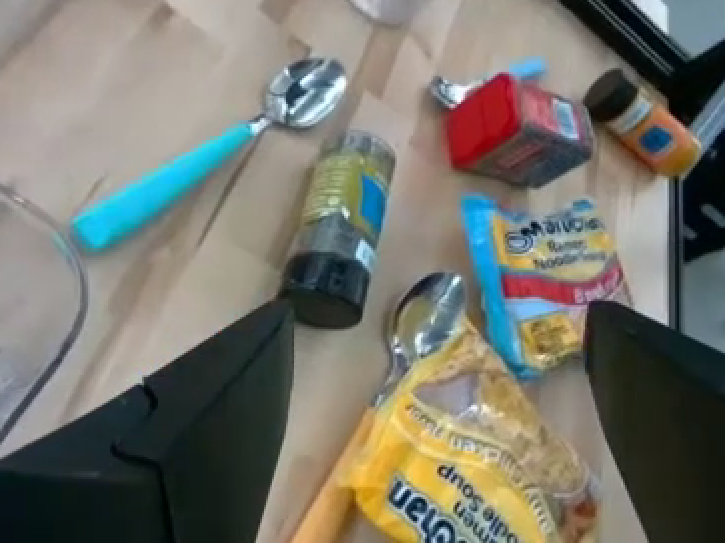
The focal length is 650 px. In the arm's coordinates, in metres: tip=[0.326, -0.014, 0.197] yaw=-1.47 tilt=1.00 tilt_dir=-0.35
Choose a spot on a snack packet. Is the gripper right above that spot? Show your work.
Snack packet: at (548, 266)
Going straight down, the gripper lands at: (123, 469)
Offset right in the image: about 0.228 m
Offset up in the image: about 0.136 m
Image right, in the arm's axes = (cos(yaw), sin(yaw)) = (cos(-1.47), sin(-1.47)) = (0.101, -0.995)
Image up, in the arm's axes = (-sin(yaw), cos(yaw)) = (0.995, 0.101)
Move = offset right * image right + offset up * image up = 0.228 * (0.101, -0.995) + 0.136 * (0.995, 0.101) = (0.158, -0.213) m
New position = tip + move = (0.326, -0.014) + (0.158, -0.213) = (0.484, -0.227) m
Distance to move = sqrt(0.158^2 + (-0.213)^2) = 0.265 m
Lined up (within 0.02 m)? 0.265 >= 0.02, so no
